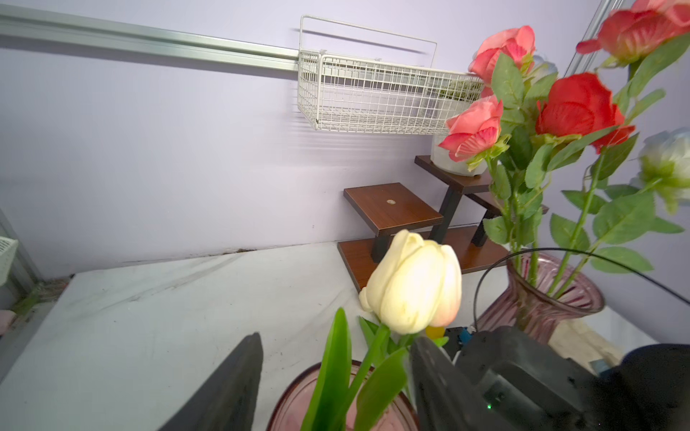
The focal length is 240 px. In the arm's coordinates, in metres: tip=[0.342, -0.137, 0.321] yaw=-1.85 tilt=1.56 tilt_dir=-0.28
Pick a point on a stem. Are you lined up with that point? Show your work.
Stem: pixel (595, 175)
Spot straight below the gripper: (326, 422)
Error right in the image ≈ 0.290 m
Error up in the image ≈ 0.201 m
Image right, in the arm's axes = (cos(yaw), sin(yaw)) = (cos(-1.85), sin(-1.85)) = (-0.276, -0.961)
Image up, in the arm's axes = (-sin(yaw), cos(yaw)) = (0.961, -0.276)
Move = error right * image right + error up * image up = 0.290 * (-0.276, -0.961) + 0.201 * (0.961, -0.276) = (0.113, -0.334) m
New position = tip + move = (0.342, -0.137) + (0.113, -0.334) = (0.455, -0.471) m
Distance to move = sqrt(0.113^2 + (-0.334)^2) = 0.353 m
Lined up (within 0.02 m)? 0.353 >= 0.02, so no
